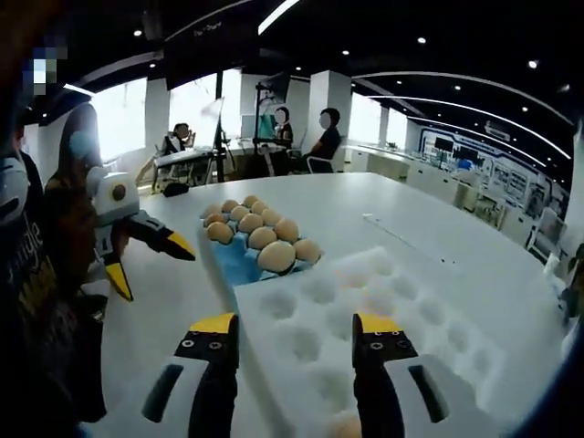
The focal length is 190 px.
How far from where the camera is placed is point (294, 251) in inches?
10.16

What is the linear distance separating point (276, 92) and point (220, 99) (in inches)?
45.04

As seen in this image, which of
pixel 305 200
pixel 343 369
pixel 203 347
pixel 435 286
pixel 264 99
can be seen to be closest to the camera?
pixel 203 347

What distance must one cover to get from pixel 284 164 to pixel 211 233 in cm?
224.6

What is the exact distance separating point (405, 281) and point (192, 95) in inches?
200.75

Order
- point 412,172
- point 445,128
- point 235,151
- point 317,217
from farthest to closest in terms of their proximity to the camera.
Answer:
1. point 445,128
2. point 412,172
3. point 235,151
4. point 317,217

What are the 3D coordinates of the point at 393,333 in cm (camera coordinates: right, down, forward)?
(4.9, 5.3, 7.5)

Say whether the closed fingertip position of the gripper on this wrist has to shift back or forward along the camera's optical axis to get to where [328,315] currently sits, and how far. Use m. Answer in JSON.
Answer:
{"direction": "forward", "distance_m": 0.056}

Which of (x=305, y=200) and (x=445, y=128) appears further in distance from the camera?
(x=445, y=128)

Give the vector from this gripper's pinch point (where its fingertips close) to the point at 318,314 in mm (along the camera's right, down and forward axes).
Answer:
(13, 36, 57)

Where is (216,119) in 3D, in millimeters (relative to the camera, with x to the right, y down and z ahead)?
(-334, -452, 679)

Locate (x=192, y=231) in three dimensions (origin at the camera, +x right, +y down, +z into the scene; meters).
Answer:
(-0.223, 0.011, 0.373)

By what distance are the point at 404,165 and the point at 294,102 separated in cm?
328.8

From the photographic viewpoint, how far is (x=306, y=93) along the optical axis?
4.364 metres

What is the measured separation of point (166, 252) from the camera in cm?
22.1

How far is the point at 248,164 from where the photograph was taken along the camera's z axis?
231.3 centimetres

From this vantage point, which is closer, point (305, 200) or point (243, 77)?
point (305, 200)

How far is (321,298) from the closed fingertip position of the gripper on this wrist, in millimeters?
82

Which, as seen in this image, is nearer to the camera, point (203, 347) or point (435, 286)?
point (203, 347)

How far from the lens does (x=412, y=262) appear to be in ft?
1.043

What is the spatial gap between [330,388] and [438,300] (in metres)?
0.181

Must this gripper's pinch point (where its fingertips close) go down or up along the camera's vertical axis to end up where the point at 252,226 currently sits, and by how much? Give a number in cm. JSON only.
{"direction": "up", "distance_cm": 5.4}

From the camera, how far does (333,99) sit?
3721mm

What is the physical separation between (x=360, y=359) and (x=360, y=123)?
6.596 metres

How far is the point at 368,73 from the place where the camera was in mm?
3278

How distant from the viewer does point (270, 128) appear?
1748 millimetres

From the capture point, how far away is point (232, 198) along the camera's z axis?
55.8cm
